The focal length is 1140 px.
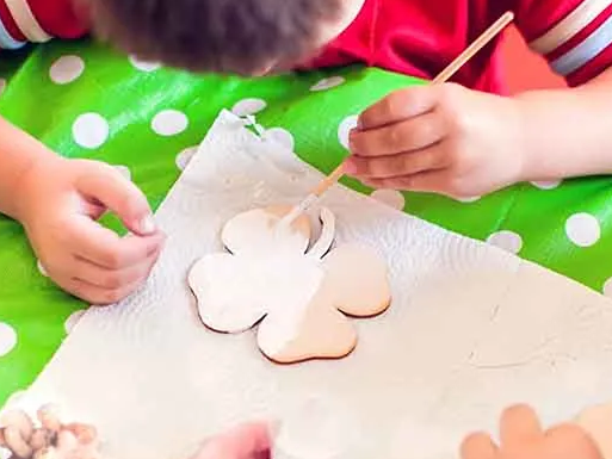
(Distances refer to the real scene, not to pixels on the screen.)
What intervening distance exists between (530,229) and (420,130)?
8 centimetres

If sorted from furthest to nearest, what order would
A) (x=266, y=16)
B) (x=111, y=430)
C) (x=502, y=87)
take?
(x=502, y=87) > (x=111, y=430) > (x=266, y=16)

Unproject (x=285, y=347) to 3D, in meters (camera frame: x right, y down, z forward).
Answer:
(-0.01, 0.06, 0.58)

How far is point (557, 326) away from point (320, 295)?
0.41ft

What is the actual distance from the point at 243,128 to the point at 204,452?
8.0 inches

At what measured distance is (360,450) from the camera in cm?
55

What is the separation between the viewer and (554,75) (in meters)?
0.80

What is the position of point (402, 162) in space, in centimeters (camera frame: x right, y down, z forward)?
(5, -4, 61)

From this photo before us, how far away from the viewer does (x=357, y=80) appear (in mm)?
677

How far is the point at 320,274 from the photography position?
606 mm

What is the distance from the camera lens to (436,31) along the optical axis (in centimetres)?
71

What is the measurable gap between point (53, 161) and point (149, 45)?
0.19m

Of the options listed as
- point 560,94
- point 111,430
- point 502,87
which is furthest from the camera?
point 502,87

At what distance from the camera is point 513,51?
2.73 ft

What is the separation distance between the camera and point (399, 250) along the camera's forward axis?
61 cm

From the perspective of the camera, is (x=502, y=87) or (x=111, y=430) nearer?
(x=111, y=430)

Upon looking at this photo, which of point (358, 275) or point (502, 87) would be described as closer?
point (358, 275)

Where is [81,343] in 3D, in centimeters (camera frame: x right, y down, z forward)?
(-12, 6, 59)

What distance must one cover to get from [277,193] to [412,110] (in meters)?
0.09

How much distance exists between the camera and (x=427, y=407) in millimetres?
562

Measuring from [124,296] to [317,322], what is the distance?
0.10m

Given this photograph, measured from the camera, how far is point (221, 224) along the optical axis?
63 cm

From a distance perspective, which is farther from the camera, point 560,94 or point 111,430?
point 560,94
